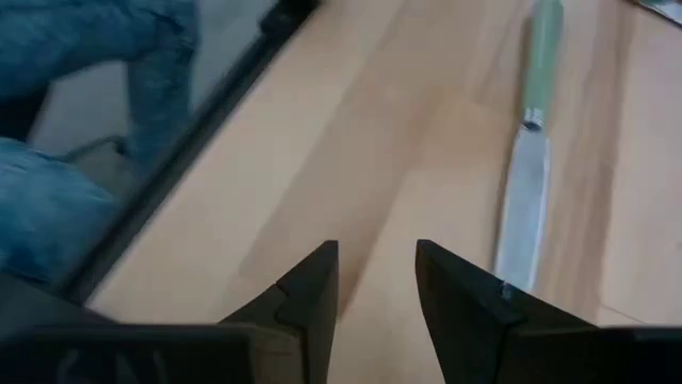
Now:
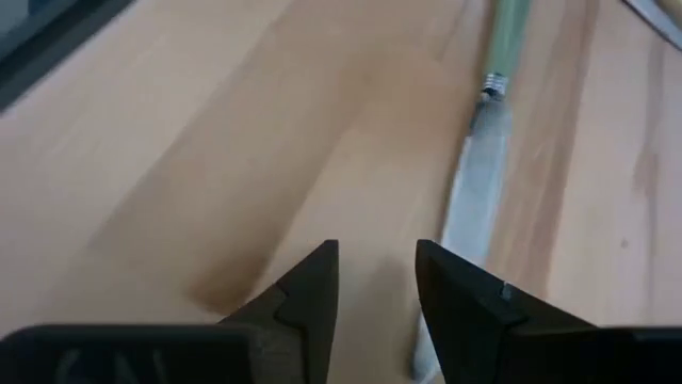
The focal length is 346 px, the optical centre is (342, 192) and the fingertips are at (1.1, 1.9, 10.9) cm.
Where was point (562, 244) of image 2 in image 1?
[613, 254]
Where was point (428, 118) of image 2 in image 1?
[478, 150]
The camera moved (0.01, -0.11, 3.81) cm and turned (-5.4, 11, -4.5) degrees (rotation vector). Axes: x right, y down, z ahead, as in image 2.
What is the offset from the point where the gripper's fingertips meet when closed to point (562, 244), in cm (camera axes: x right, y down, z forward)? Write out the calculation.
Same point in image 1: (613, 254)
Lens distortion: small
Corrected for the turn = (613, 254) rotated by (5.4, -11, 4.5) degrees = (513, 232)
Parallax in x = 513 - 562 = -49 px
Pixels from centre = 513 - 342 = 171 px
Depth = (focal length · move right - pixels from centre · move ahead) / parallax = (346 · 0.01 - 171 · 3.81) / (-49) = (3.46 - 651.51) / (-49) = -648.05 / (-49) = 13.2 cm
Right of the camera = (x - centre x) · depth / focal length = (562 - 342) · 13.2 / 346 = 8.4 cm
Down from the camera = (y - centre y) · depth / focal length = (244 - 192) · 13.2 / 346 = 2.0 cm
From the fingertips = (right, down, depth) - fingertips = (8.4, 2.0, 13.2) - (1.1, 1.9, 10.9) = (7.3, 0.1, 2.3) cm
Between the fingers? no
